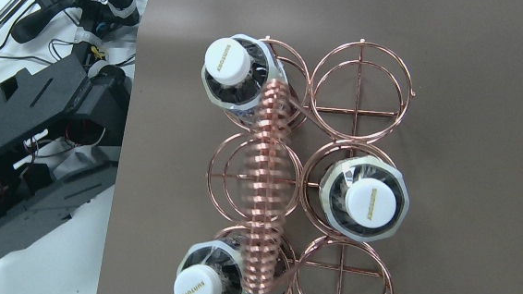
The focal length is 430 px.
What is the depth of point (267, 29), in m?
0.52
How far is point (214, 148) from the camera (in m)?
0.52
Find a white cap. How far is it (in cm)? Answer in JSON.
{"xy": [228, 61], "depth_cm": 30.2}
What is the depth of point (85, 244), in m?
0.67
